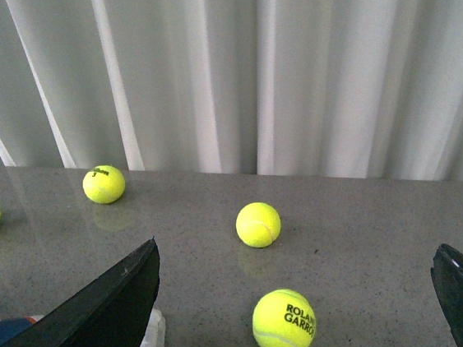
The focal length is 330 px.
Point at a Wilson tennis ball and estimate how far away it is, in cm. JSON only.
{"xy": [103, 183], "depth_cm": 57.4}
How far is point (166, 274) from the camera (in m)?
0.46
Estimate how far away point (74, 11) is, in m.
0.57
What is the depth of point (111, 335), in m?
0.07
